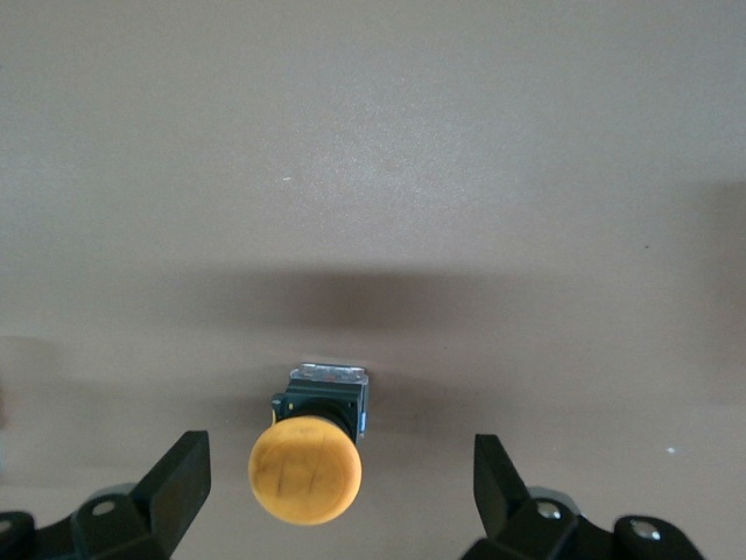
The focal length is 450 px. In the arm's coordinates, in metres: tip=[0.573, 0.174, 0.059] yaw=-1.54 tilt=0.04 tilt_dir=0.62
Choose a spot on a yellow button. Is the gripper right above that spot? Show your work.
Yellow button: at (304, 461)
Where the gripper would land: (346, 446)
Error right in the picture ≈ -0.013 m
Error up in the picture ≈ 0.001 m
Picture right, in the arm's axes = (cos(yaw), sin(yaw)) = (cos(-1.54), sin(-1.54)) = (0.031, -1.000)
Picture up, in the arm's axes = (-sin(yaw), cos(yaw)) = (1.000, 0.031)
Move = error right · picture right + error up · picture up = -0.013 · (0.031, -1.000) + 0.001 · (1.000, 0.031) = (0.001, 0.013) m
Target = tip + move = (0.573, 0.174) + (0.001, 0.013) = (0.574, 0.187) m
Length of the move = √(0.001² + 0.013²) = 0.013 m
Lined up (within 0.02 m)? 0.013 < 0.02, so yes
